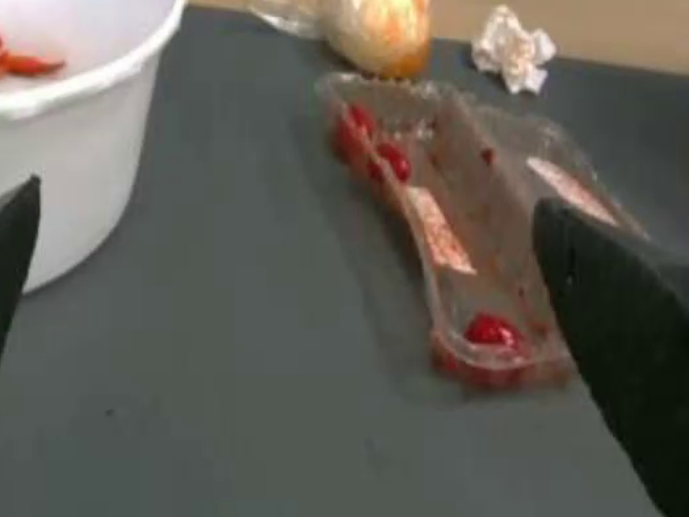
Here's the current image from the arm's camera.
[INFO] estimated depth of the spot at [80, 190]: 26.1 centimeters.
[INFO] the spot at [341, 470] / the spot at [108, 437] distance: 9.6 centimeters.
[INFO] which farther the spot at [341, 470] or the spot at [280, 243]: The spot at [280, 243].
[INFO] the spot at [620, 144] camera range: 54.0 centimeters.
